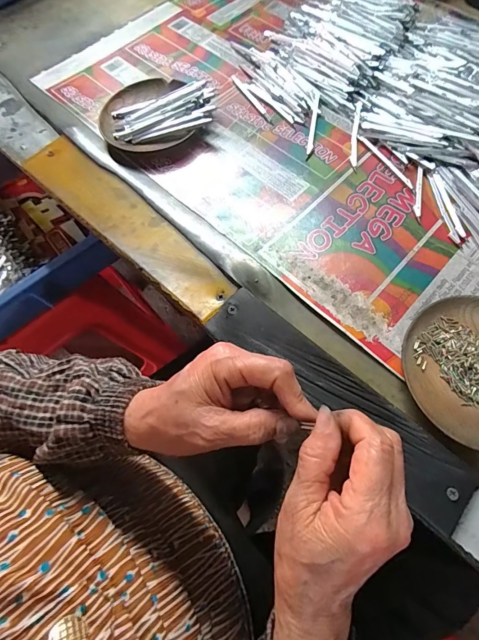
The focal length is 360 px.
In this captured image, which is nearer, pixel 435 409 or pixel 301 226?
pixel 435 409

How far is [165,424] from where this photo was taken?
0.755 ft

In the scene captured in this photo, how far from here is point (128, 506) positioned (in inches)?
12.28

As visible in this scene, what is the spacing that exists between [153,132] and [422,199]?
29.2 cm

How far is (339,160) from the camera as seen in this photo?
362 mm

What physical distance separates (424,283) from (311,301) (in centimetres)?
10.3

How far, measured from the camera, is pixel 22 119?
44.3cm

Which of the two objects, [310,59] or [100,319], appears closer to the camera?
[310,59]

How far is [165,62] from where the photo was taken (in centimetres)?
44.9

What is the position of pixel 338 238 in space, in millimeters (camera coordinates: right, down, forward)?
(97, -80, 327)

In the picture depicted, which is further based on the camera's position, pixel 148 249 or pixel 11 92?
pixel 11 92

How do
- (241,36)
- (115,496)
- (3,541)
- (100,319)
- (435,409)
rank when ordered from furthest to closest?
1. (100,319)
2. (241,36)
3. (115,496)
4. (435,409)
5. (3,541)

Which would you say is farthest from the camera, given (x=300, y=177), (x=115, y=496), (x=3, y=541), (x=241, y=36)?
(x=241, y=36)

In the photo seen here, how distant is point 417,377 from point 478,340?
0.060 metres

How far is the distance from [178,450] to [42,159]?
361 millimetres

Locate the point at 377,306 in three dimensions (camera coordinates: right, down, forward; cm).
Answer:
(12.2, -1.3, 29.6)

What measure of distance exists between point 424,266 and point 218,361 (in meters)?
0.210

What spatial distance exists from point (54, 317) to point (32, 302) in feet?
0.147

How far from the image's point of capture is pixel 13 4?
0.526 m

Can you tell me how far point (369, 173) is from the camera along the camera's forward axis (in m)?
0.350

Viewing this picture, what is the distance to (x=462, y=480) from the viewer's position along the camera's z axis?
23.3 cm

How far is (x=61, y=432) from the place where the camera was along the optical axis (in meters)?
0.258

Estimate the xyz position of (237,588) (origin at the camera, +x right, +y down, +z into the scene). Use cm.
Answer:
(0.1, 23.9, 33.5)
